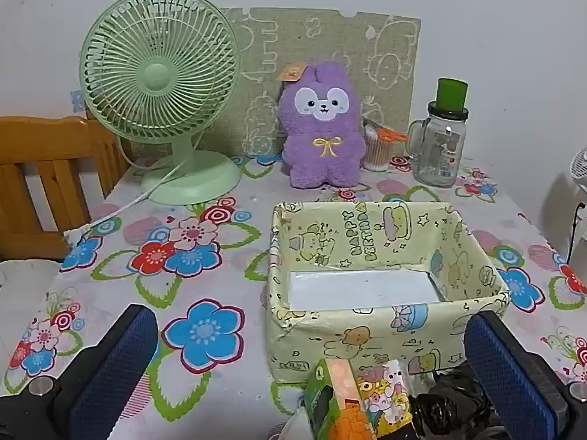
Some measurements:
I'm curious how wide the purple toy near (323, 149) is. 12.2 centimetres
Which has the larger distance to the camera, the green desk fan near (160, 57) or the purple toy near (323, 149)? the purple toy
What is the depth value of the box near (313, 236)? 38.6 centimetres
